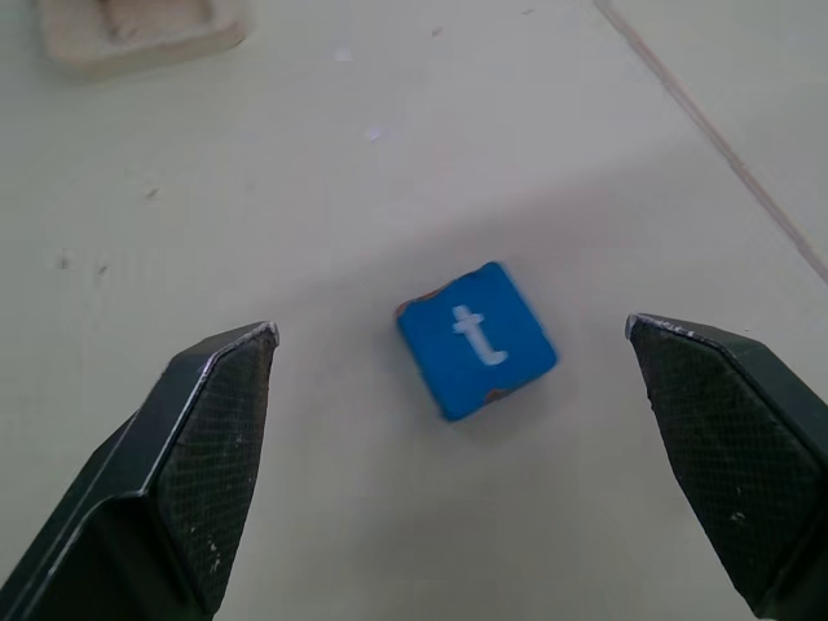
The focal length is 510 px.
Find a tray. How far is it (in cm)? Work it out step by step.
Pixel: (136, 30)
Endpoints: (42, 38), (242, 38)
Size in pixels = 242 - 42 = 200 px
True size ≈ 6.7 cm
Distance = focal length * true size / size in pixels = 510 * 6.7 / 200 = 17.1 cm
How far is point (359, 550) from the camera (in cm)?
10.2
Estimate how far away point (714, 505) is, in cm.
7.4
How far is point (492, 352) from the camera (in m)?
0.124
